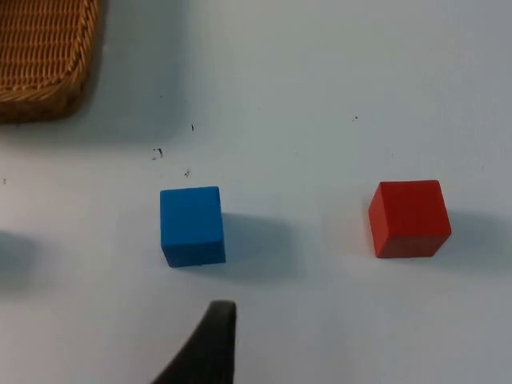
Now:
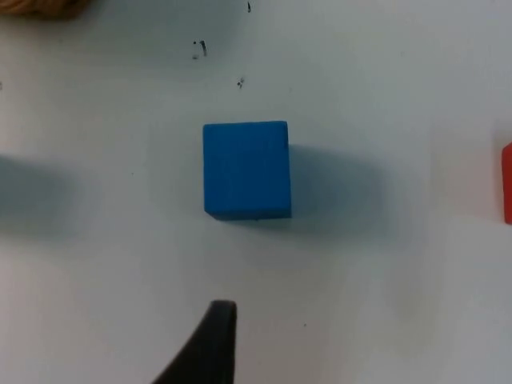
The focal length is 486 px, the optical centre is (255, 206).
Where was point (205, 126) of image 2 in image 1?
[161, 191]
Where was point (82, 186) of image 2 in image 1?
[64, 249]
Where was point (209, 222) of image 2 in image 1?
[163, 269]
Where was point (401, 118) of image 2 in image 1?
[300, 192]
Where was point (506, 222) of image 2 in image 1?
[378, 257]
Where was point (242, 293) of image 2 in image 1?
[189, 320]
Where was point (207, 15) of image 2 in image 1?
[163, 132]
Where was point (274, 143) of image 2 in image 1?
[211, 200]
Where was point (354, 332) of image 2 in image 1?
[277, 342]
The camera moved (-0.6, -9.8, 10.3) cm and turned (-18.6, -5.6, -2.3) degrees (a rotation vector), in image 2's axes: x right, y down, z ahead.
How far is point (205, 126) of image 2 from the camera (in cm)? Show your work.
In image 1: (161, 191)
Lens distortion: small
Without the rotation = (161, 191) rotated by (18.6, 5.6, 2.3) degrees = (209, 24)
Shift in y = 24 - 126 = -102 px
Pixels from centre = 24 - 206 = -182 px
Depth = (focal length * move down - pixels from centre * move ahead) / shift = (486 * (-9.8) - (-182) * 10.3) / (-102) = (-4762.8 - (-1874.6)) / (-102) = -2888.2 / (-102) = 28.3 cm
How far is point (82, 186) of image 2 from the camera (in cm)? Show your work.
In image 1: (64, 249)
Lens distortion: small
Without the rotation = (64, 249) rotated by (18.6, 5.6, 2.3) degrees = (115, 83)
Shift in y = 83 - 186 = -103 px
Pixels from centre = 83 - 206 = -123 px
Depth = (focal length * move down - pixels from centre * move ahead) / shift = (486 * (-9.8) - (-123) * 10.3) / (-103) = (-4762.8 - (-1266.9)) / (-103) = -3495.9 / (-103) = 33.9 cm
